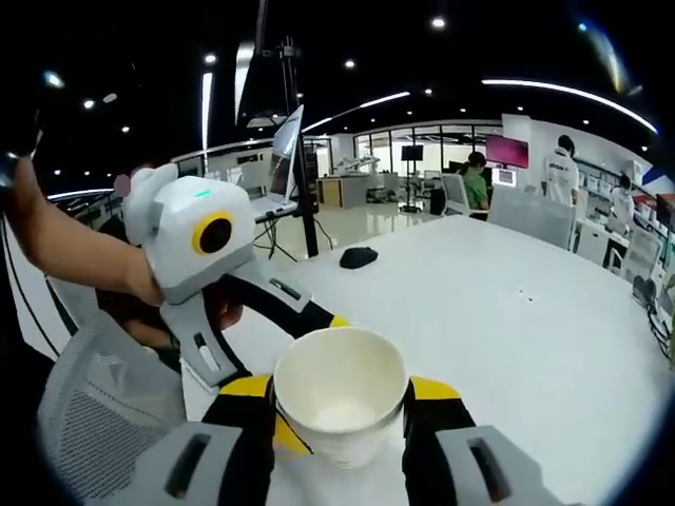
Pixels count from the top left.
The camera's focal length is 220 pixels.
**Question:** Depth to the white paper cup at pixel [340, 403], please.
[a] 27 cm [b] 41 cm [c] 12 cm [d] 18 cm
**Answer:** c

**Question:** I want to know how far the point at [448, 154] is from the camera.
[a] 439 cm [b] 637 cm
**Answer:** a

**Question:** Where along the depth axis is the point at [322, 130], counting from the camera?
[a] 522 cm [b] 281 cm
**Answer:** a

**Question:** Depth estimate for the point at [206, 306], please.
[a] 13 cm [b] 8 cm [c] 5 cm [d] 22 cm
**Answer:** a

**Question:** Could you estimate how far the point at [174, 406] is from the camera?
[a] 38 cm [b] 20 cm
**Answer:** b

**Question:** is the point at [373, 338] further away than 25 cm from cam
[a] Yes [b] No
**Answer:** b

